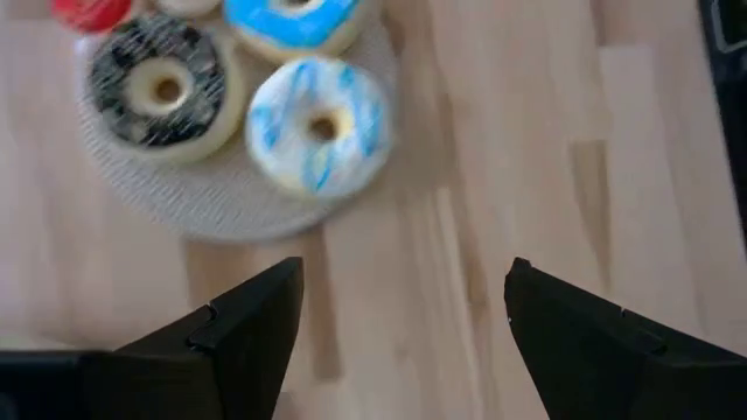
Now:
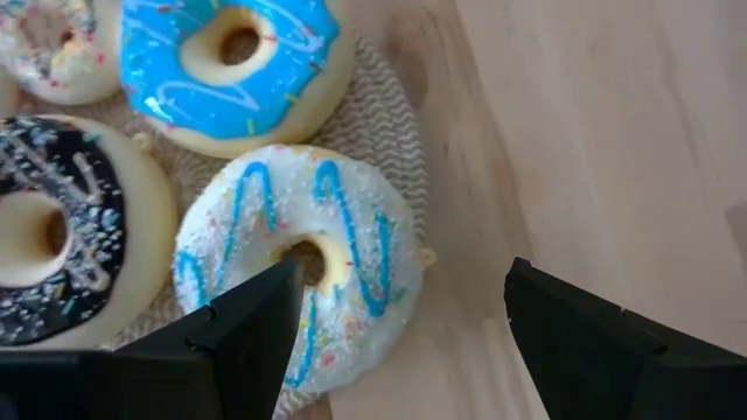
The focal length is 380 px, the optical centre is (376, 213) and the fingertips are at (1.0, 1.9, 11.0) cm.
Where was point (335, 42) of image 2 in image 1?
[358, 3]
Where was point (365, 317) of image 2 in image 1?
[360, 156]
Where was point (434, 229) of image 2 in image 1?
[401, 122]
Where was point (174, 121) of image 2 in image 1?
[260, 31]
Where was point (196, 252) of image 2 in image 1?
[266, 108]
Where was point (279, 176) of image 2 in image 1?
[319, 72]
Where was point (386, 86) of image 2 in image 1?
[381, 39]
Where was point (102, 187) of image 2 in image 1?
[213, 62]
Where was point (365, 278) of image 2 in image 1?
[362, 133]
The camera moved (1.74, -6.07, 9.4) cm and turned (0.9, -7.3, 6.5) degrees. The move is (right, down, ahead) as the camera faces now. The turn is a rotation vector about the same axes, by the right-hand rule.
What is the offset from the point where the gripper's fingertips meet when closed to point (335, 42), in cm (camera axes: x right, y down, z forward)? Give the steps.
In image 1: (358, 3)
Lens distortion: small
With the camera's turn undone = (358, 3) rotated by (-0.9, 7.3, -6.5) degrees = (383, 12)
Parallax in x = 383 - 335 = 48 px
Pixels from centre = 383 - 376 = 7 px
Depth = (focal length * move right - pixels from centre * move ahead) / parallax = (380 * 1.74 - 7 * 9.4) / 48 = (661.2 - 65.8) / 48 = 595.4 / 48 = 12.4 cm
Right of the camera = (x - centre x) * depth / focal length = (335 - 376) * 12.4 / 380 = -1.3 cm
Down from the camera = (y - centre y) * depth / focal length = (42 - 213) * 12.4 / 380 = -5.6 cm
From the fingertips = (right, down, depth) - fingertips = (-1.3, -5.6, 12.4) - (1.0, 1.9, 11.0) = (-2.3, -7.5, 1.4) cm
Is that point where the fingertips would close? no
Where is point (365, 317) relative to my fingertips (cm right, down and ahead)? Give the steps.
In image 1: (360, 156)
Lens distortion: small
With the camera's turn undone = (360, 156) rotated by (-0.9, 7.3, -6.5) degrees = (402, 161)
Parallax in y = 161 - 317 = -156 px
Pixels from centre = 161 - 213 = -52 px
Depth = (focal length * move down - pixels from centre * move ahead) / parallax = (380 * (-6.07) - (-52) * 9.4) / (-156) = (-2306.6 - (-488.8)) / (-156) = -1817.8 / (-156) = 11.7 cm
Right of the camera = (x - centre x) * depth / focal length = (365 - 376) * 11.7 / 380 = -0.3 cm
Down from the camera = (y - centre y) * depth / focal length = (317 - 213) * 11.7 / 380 = 3.2 cm
From the fingertips = (right, down, depth) - fingertips = (-0.3, 3.2, 11.7) - (1.0, 1.9, 11.0) = (-1.3, 1.3, 0.7) cm
Is that point where the fingertips would close? maybe
